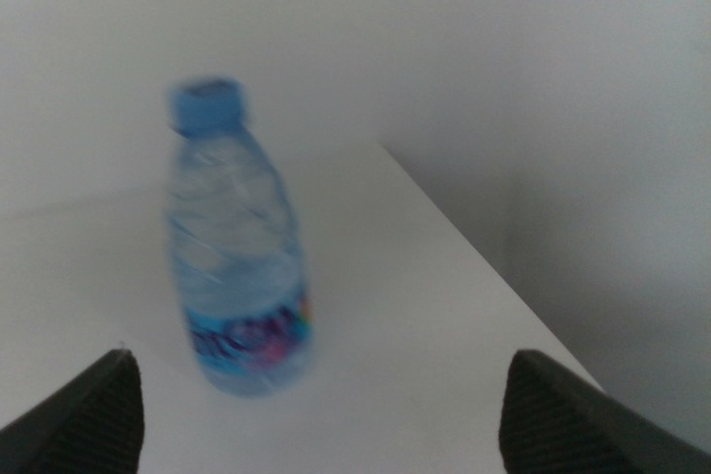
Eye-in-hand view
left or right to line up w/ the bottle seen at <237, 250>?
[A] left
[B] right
[A]
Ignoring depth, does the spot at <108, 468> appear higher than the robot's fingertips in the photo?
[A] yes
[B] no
[B]
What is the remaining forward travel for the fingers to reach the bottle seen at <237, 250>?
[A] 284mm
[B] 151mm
[B]
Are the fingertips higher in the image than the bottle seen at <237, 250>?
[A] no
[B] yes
[A]
